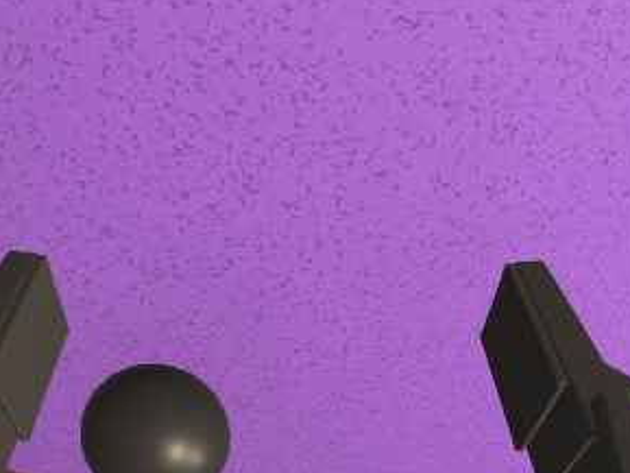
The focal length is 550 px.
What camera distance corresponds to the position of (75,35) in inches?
4.95

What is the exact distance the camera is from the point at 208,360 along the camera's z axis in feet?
0.69

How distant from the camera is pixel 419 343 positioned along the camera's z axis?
8.33 inches

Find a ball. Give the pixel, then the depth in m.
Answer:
(155, 434), 0.171 m

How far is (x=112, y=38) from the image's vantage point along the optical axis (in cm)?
12.7

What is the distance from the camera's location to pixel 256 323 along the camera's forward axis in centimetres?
19.8

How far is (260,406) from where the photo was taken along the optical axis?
0.766 feet
